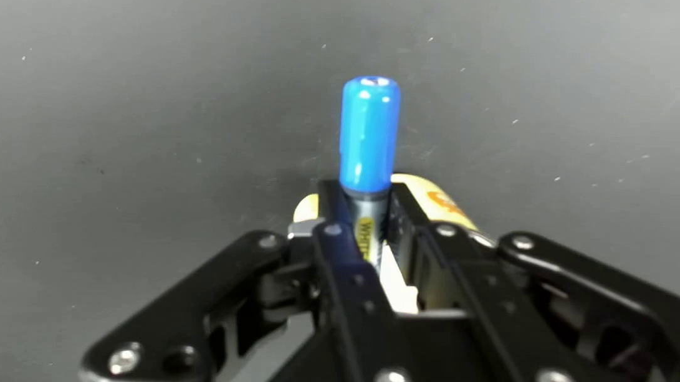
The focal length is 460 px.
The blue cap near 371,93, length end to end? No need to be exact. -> 40 mm
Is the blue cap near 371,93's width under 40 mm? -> yes
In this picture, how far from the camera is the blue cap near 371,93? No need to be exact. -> 148 mm
